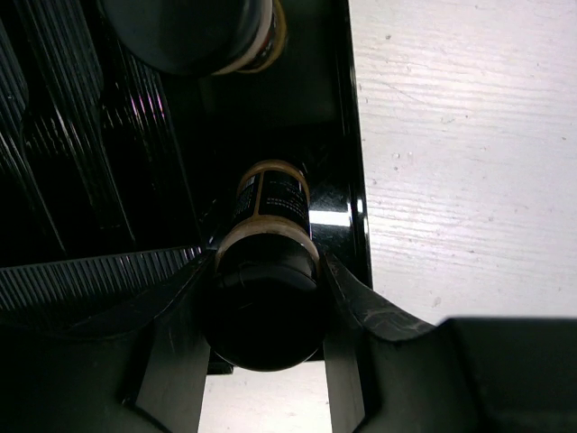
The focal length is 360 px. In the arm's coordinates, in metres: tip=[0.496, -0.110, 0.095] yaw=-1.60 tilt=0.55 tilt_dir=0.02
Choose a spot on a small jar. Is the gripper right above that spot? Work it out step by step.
Small jar: pixel (270, 203)
Where the gripper would land: (269, 259)
Gap right in the image ~ 0.000 m
Gap up in the image ~ 0.023 m
Image right, in the arm's axes = (cos(yaw), sin(yaw)) = (cos(-1.60), sin(-1.60)) = (-0.029, -1.000)
Image up, in the arm's axes = (-sin(yaw), cos(yaw)) = (1.000, -0.029)
Move = gap right * image right + gap up * image up = 0.000 * (-0.029, -1.000) + 0.023 * (1.000, -0.029) = (0.023, -0.001) m
New position = tip + move = (0.496, -0.110) + (0.023, -0.001) = (0.519, -0.111) m
Distance to move = sqrt(0.023**2 + (-0.001)**2) = 0.023 m
Lined up (within 0.02 m)? 0.023 >= 0.02, so no
